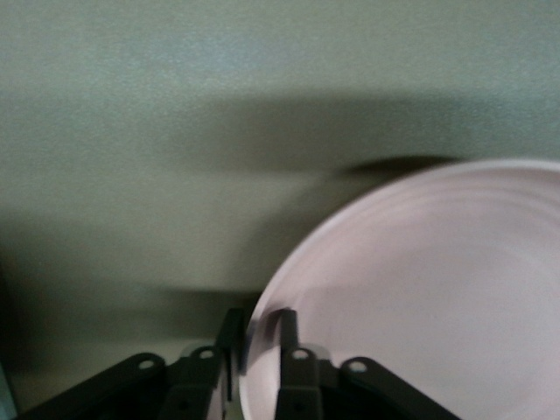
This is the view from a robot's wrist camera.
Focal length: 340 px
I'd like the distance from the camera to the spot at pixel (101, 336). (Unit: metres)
0.17 metres
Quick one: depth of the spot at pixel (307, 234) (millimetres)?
151 millimetres
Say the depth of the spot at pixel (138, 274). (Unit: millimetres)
158 millimetres
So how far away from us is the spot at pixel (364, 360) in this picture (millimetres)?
112 millimetres
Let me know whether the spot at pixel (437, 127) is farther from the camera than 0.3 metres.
no
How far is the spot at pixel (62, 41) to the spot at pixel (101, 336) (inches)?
5 inches
